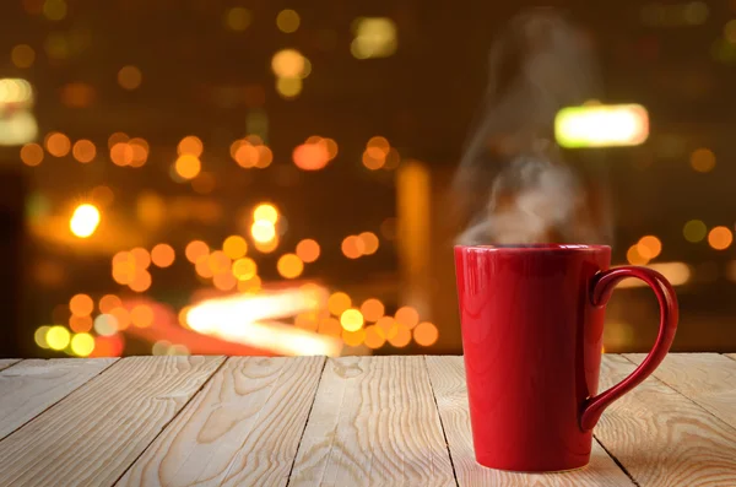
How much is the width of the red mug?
Maybe 12.8 centimetres.
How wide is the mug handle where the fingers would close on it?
Around 5.0 centimetres, I'd say.
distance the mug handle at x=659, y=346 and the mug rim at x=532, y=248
My estimate is 8.9 centimetres.
